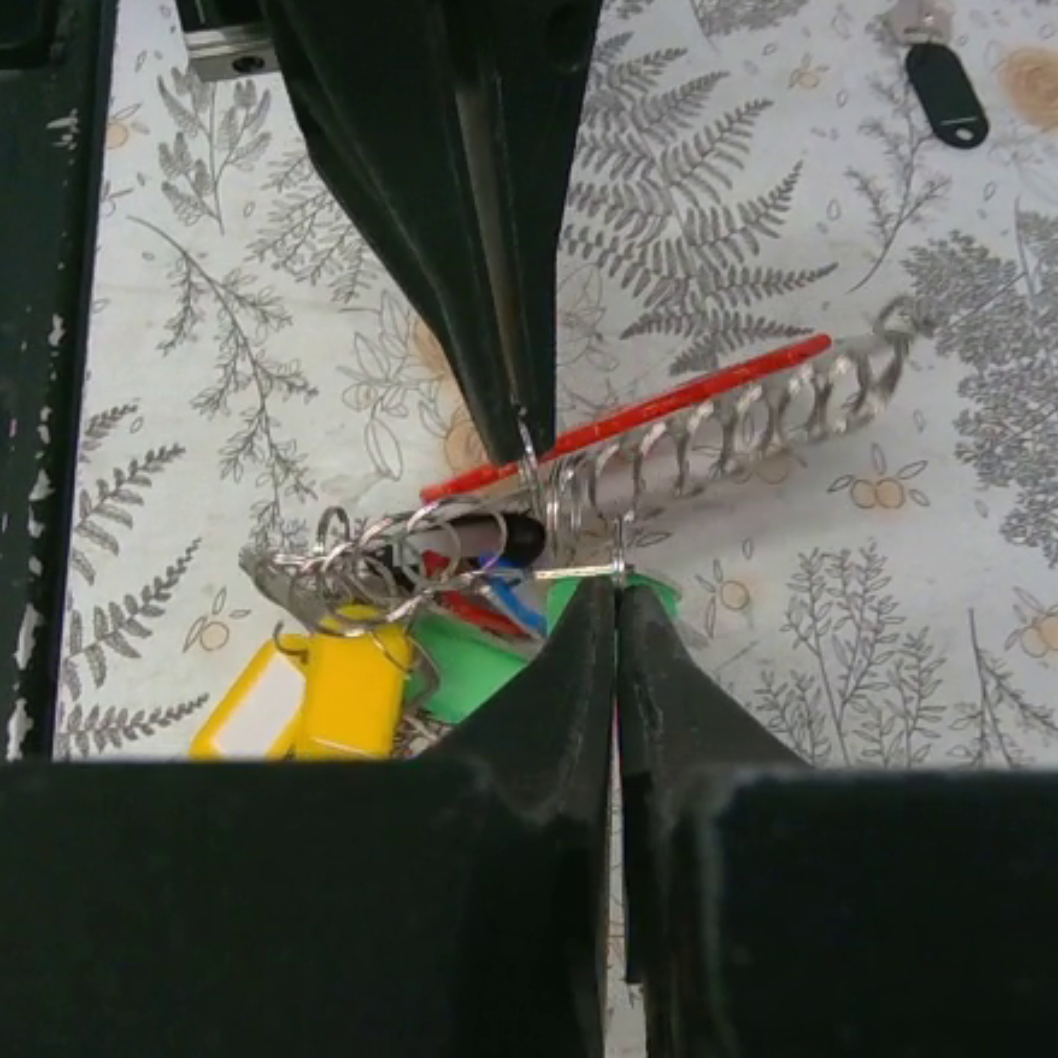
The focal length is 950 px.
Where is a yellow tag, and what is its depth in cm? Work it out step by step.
Position in the image: (254, 721)
Endpoints: (228, 695), (292, 742)
Size in the image = √((292 - 228)² + (742 - 695)²) = 79 px
Physical size ≈ 1.9 cm
Distance from the camera = focal length × physical size / size in the image = 950 × 1.9 / 79 = 22.8 cm
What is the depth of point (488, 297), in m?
0.162
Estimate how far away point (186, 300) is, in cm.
28.3
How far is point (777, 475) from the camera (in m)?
0.279
